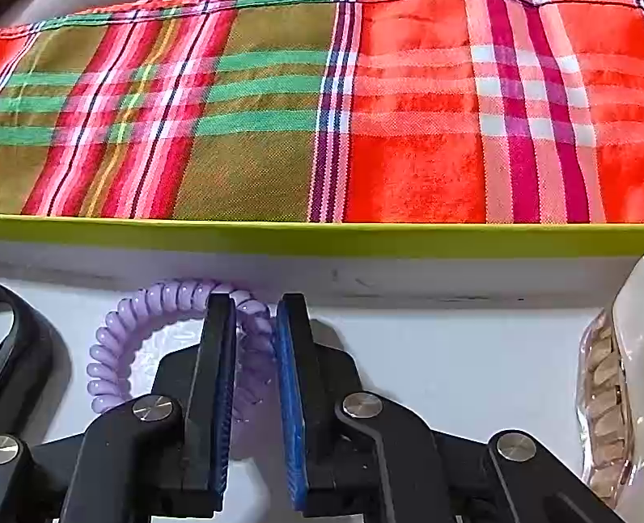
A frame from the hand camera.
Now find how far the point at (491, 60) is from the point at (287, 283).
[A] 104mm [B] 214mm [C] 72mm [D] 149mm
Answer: A
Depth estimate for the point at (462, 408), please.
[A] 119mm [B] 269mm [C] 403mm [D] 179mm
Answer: A
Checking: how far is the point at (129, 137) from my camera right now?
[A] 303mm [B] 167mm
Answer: B
